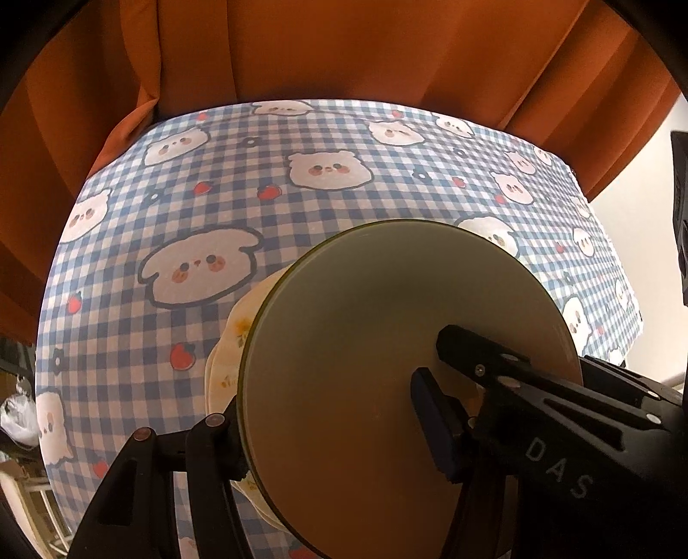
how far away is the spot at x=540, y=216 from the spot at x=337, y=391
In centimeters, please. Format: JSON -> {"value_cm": 47.5}
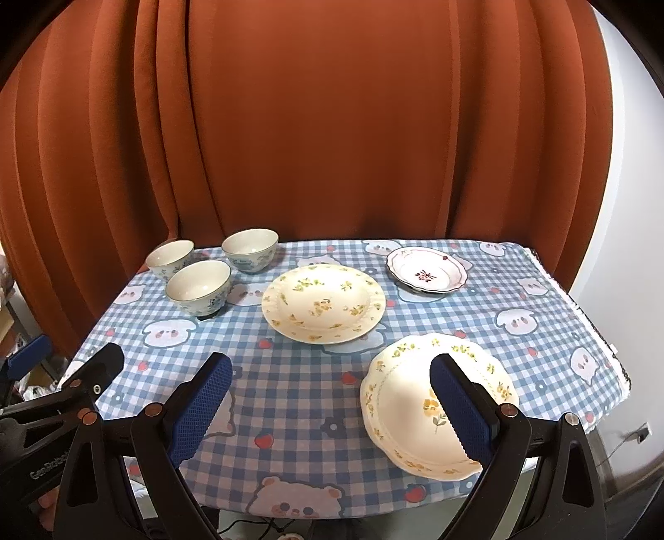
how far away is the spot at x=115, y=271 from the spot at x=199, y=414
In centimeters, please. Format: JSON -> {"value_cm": 80.1}
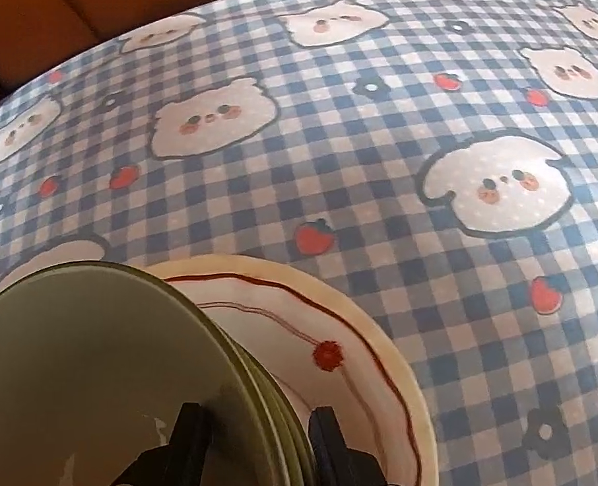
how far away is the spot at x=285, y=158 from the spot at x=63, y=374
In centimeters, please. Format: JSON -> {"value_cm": 20.1}
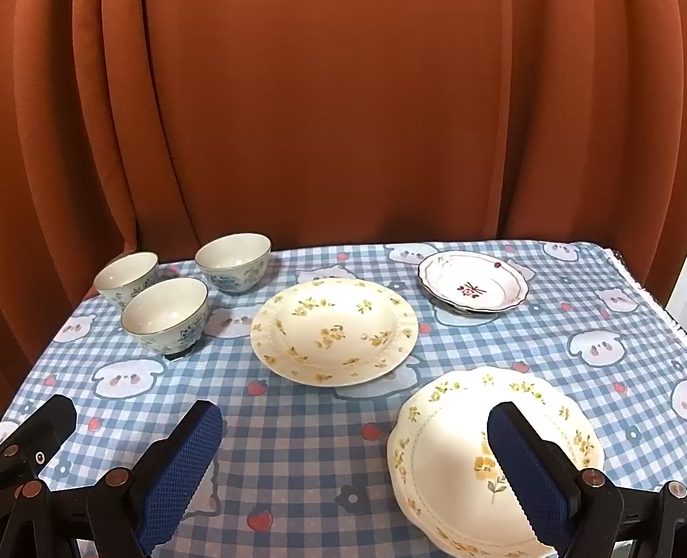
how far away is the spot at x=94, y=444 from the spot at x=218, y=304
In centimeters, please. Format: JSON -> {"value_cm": 29.1}
